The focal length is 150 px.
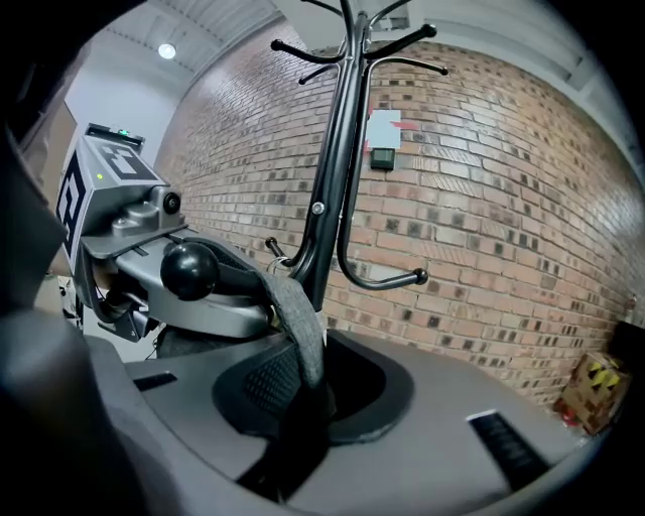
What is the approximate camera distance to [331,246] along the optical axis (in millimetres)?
152

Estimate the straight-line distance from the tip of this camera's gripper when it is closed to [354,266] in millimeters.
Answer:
454

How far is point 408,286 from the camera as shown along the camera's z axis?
47.3 centimetres

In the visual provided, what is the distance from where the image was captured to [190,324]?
0.213ft

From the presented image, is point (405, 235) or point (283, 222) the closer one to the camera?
point (405, 235)

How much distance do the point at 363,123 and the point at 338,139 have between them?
0.165 ft

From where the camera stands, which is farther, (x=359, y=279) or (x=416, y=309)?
(x=416, y=309)

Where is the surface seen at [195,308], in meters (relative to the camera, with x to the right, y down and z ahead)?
(-0.068, 0.027, 0.065)

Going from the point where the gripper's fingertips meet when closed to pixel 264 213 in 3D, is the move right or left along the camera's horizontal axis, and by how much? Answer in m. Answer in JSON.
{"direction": "left", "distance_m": 0.278}

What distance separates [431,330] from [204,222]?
1.480 m

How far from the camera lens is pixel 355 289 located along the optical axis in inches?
21.45

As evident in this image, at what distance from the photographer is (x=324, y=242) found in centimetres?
14.7

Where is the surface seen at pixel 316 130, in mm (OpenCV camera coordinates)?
(-26, -583, 580)

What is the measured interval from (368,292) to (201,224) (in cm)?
126.4

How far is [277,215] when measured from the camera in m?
0.673

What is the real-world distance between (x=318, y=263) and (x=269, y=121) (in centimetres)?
103.0

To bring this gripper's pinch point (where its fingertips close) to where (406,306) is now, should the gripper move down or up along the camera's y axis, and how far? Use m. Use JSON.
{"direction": "down", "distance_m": 0.118}

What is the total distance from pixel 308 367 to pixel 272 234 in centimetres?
66.3

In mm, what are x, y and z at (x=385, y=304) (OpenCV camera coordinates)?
(222, 168, 504)

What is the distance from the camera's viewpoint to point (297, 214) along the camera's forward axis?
62.9cm

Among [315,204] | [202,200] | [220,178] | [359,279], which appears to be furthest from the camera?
[202,200]

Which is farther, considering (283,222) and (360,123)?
(283,222)

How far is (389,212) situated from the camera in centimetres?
49.0

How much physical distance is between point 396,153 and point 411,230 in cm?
29.2

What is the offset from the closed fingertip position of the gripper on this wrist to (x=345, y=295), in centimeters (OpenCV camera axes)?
(9.2, 9.1, 45.3)

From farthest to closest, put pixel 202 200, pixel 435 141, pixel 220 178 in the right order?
pixel 202 200, pixel 220 178, pixel 435 141

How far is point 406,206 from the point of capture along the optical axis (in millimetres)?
467
